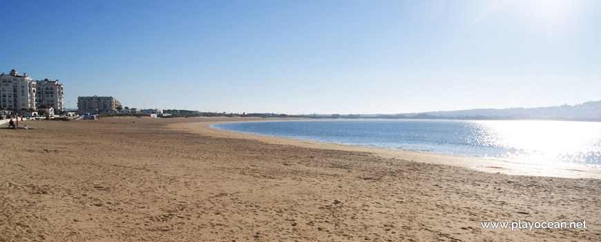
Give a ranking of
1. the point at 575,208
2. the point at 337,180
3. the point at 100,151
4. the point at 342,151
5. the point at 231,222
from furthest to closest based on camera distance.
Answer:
1. the point at 342,151
2. the point at 100,151
3. the point at 337,180
4. the point at 575,208
5. the point at 231,222

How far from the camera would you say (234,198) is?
853 cm

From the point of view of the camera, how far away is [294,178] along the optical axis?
37.7 ft

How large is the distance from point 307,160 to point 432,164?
6793 mm

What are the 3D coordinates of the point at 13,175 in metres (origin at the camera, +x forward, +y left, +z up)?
(9.48, 8.93, -1.69)

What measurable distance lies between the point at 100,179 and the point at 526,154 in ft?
117

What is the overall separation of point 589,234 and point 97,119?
90686 mm

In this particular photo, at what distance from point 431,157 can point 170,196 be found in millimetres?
17698

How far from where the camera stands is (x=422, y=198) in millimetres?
9109

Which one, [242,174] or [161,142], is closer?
[242,174]

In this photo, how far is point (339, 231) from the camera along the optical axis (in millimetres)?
6344

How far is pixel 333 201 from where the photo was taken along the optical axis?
28.1ft

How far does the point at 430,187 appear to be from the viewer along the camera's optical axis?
34.9 feet

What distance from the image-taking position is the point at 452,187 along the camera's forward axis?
1079 centimetres

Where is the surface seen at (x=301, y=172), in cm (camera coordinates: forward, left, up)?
(1281, -4, -216)

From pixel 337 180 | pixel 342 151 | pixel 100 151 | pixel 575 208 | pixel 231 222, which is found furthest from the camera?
pixel 342 151

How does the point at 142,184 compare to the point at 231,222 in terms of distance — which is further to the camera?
the point at 142,184

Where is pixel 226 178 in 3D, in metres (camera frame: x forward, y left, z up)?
(11.00, 2.68, -2.08)

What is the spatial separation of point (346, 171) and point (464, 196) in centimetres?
510

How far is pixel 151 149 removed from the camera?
18.6 m

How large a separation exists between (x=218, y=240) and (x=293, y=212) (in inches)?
89.9

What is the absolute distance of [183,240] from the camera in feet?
18.4

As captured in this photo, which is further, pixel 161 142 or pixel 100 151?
pixel 161 142
